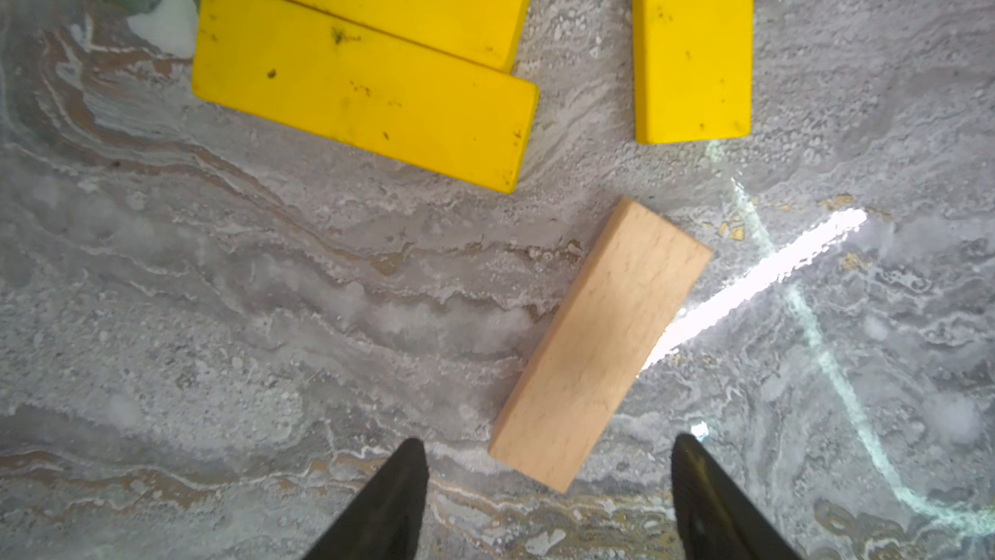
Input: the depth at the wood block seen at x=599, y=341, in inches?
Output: About 4.8 inches
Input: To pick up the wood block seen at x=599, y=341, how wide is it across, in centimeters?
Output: About 3.2 centimeters
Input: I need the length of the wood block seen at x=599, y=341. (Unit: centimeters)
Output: About 9.0 centimeters
